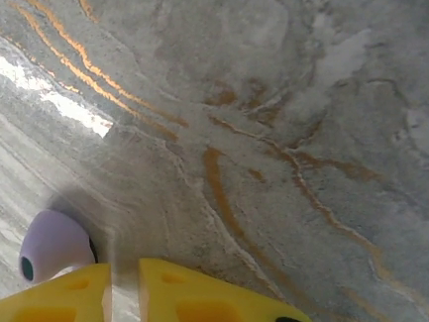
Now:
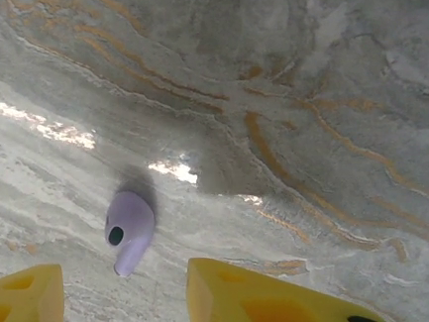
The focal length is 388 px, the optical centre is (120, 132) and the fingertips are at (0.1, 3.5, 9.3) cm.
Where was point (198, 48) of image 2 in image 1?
[159, 50]
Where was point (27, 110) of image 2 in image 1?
out of view
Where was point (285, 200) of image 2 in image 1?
[235, 264]
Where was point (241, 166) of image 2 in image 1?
[188, 212]
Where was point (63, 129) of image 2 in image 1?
out of view
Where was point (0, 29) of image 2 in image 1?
out of view
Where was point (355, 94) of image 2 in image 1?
[352, 156]
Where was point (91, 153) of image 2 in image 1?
[12, 152]
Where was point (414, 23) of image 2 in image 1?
out of view
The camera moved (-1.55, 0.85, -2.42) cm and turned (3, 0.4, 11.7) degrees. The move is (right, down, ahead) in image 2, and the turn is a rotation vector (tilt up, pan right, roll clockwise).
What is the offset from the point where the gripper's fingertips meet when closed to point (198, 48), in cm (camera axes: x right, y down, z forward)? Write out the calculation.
Match in image 1: (159, 50)
Lens distortion: small
Without the rotation = (159, 50) rotated by (-3, -0.4, -11.7) degrees = (141, 65)
Shift in x = 141 - 198 = -57 px
Pixels from centre = 141 - 120 = 21 px
Depth = (focal length · move right - pixels from centre · move ahead) / shift = (388 · (-1.55) - 21 · (-2.42)) / (-57) = (-601.4 - (-50.82)) / (-57) = -550.58 / (-57) = 9.7 cm
Right of the camera = (x - centre x) · depth / focal length = (198 - 120) · 9.7 / 388 = 1.9 cm
Down from the camera = (y - centre y) · depth / focal length = (48 - 132) · 9.7 / 388 = -2.1 cm
Offset = (right, down, depth) - fingertips = (1.9, -2.1, 9.7) - (0.1, 3.5, 9.3) = (1.8, -5.6, 0.4) cm
If I closed now, would that point be between the fingertips? no
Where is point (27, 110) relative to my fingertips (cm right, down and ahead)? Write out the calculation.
Match in image 1: out of view, so can't triangulate
Depth ≈ 11.4 cm
Right of the camera = (x - centre x) · depth / focal length = (27 - 120) · 11.4 / 388 = -2.7 cm
Down from the camera = (y - centre y) · depth / focal length = (110 - 132) · 11.4 / 388 = -0.6 cm
Offset = (right, down, depth) - fingertips = (-2.7, -0.6, 11.4) - (0.1, 3.5, 9.3) = (-2.8, -4.1, 2.1) cm
If I closed now, would that point be between the fingertips? no
